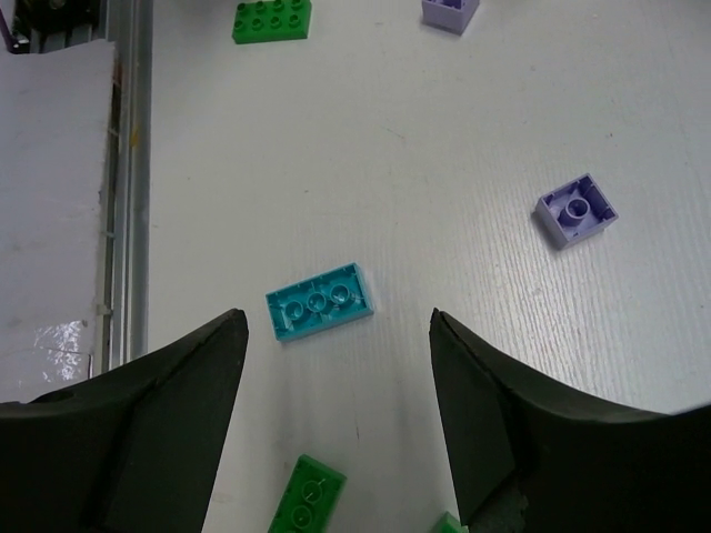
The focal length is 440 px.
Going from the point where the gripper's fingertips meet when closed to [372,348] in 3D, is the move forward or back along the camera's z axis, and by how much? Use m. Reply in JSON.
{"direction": "forward", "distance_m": 0.136}

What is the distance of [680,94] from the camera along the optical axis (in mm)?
273

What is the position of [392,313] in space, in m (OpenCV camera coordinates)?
(0.024, 0.027, 0.287)

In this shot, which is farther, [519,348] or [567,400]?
[519,348]

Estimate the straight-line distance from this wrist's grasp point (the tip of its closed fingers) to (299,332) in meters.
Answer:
0.132

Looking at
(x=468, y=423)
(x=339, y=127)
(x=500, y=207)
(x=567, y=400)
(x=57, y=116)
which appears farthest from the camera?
(x=57, y=116)

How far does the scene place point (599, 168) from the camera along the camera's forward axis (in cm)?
27.6

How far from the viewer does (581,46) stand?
11.59 inches

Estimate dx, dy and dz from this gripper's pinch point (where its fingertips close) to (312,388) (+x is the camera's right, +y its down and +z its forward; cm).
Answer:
(-2.2, 6.0, 14.0)

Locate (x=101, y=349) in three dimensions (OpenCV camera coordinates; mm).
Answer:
(-196, 59, 333)

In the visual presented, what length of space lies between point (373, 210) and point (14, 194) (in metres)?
0.322

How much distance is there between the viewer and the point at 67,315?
34.0cm

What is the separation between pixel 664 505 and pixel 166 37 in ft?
1.504

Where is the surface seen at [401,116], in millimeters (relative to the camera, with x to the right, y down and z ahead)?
(33, -114, 315)

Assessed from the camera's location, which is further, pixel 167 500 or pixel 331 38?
pixel 331 38

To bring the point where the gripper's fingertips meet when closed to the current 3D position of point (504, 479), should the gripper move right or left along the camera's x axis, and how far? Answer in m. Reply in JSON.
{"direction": "right", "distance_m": 0.034}

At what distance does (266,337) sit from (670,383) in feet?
0.817

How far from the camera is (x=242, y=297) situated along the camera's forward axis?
31.5 centimetres

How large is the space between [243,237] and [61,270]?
16.0 cm

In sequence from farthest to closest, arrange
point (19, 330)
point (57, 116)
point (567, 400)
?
point (57, 116)
point (19, 330)
point (567, 400)

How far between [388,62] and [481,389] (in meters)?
0.297

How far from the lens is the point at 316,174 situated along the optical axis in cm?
32.1

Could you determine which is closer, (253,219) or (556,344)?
(556,344)

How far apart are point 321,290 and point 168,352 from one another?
185 mm

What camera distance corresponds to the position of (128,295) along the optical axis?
34.2 cm

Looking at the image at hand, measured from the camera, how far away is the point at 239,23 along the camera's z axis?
0.355m

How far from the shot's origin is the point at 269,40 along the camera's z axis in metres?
0.353
